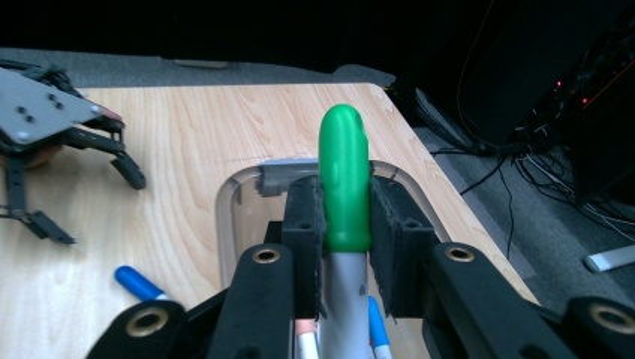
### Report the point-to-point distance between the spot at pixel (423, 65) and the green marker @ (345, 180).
1.5 m

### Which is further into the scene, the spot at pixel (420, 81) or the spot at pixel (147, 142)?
the spot at pixel (420, 81)

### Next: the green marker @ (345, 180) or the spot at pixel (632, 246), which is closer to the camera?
the green marker @ (345, 180)

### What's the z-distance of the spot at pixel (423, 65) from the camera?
1.4 m

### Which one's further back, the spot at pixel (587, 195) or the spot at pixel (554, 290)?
the spot at pixel (587, 195)

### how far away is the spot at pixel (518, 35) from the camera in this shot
1.2 m

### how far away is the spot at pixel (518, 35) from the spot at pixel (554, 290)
1.0 m

